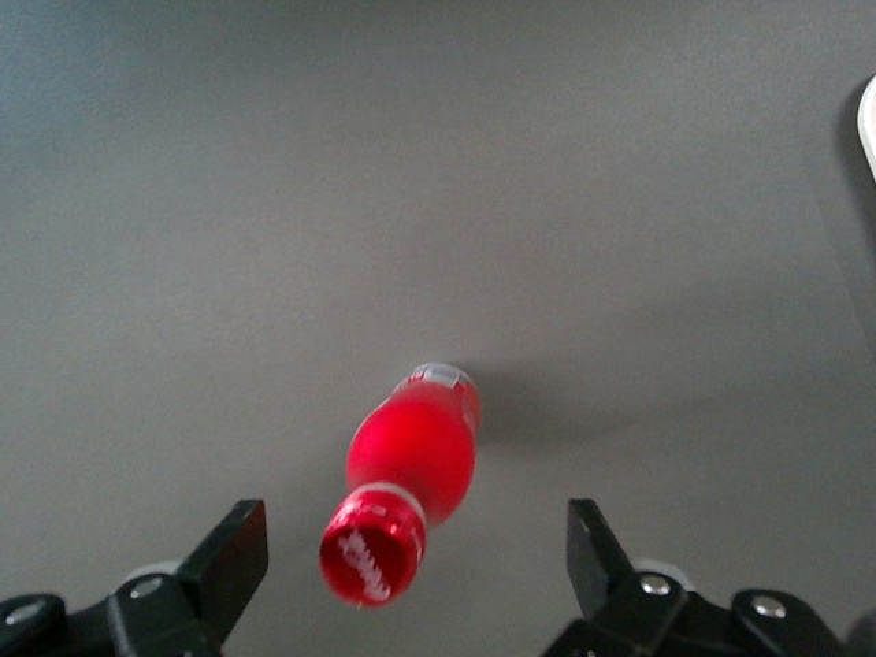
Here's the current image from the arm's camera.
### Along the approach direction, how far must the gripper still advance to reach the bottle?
2.0 centimetres

